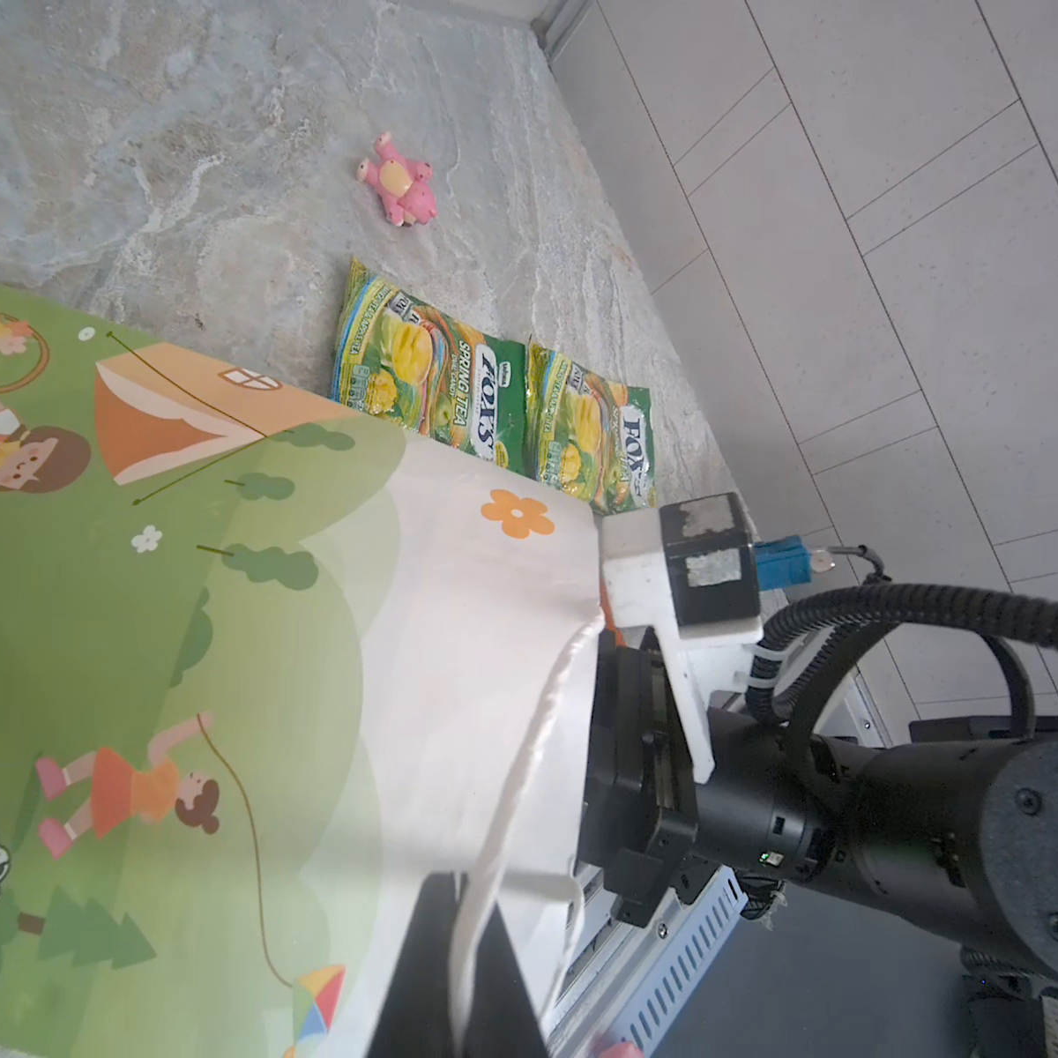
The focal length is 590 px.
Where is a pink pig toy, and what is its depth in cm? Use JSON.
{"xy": [396, 178], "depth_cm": 47.2}
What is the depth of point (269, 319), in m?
0.40
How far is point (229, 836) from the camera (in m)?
0.16
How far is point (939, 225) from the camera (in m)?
0.53
